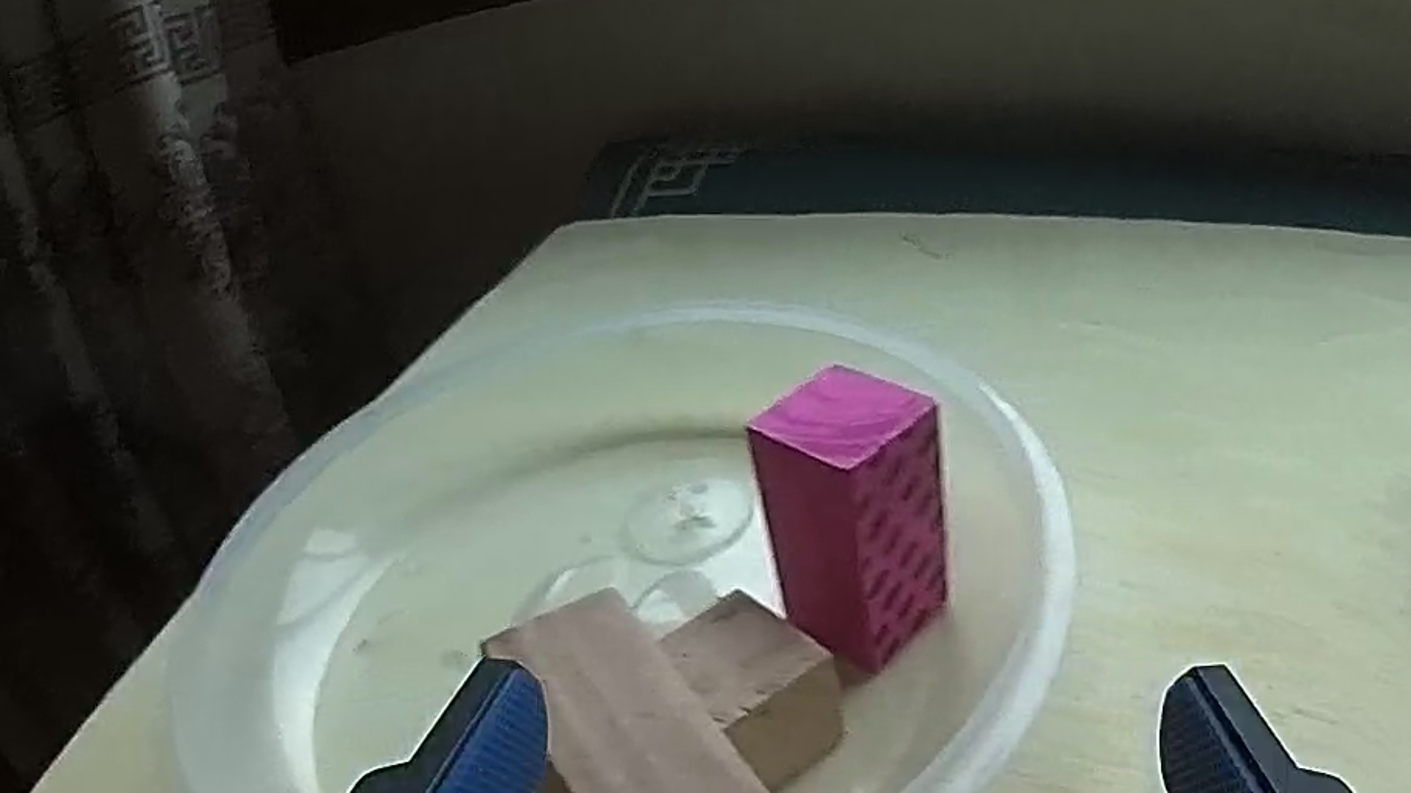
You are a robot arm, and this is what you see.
Q1. Moving the plain wooden block @ 764,677 toward the pink dotted block @ 849,446: up or down, as seen in the picture?
A1. up

Q2. Is the pink dotted block @ 849,446 thinner than 6.5 centimeters across? True or false?
A2. true

